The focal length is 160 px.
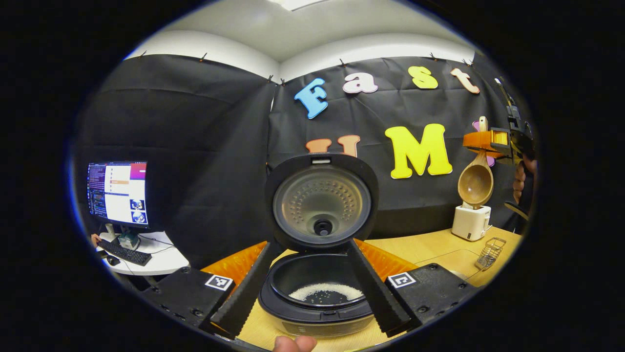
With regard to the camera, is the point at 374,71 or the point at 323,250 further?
the point at 374,71

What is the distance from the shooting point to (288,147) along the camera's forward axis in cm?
93.3

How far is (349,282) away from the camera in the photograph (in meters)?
0.265

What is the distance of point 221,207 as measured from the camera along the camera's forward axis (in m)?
0.732

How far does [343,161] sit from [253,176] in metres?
0.776

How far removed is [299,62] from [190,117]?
4.862 feet

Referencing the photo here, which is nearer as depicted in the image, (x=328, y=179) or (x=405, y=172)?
(x=328, y=179)

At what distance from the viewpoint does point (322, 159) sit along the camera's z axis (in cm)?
23.6

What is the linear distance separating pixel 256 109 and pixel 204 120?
0.394 metres

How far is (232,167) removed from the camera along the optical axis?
0.798 meters

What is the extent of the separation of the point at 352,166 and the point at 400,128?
1.946 ft

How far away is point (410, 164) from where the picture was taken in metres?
0.612

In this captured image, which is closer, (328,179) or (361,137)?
(328,179)

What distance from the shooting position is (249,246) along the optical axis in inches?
31.86

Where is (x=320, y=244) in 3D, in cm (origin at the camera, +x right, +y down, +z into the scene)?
(2.0, 16.9, 31.6)

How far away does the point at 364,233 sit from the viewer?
291 millimetres

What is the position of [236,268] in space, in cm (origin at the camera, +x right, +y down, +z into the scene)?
(-5.4, 7.4, 8.4)
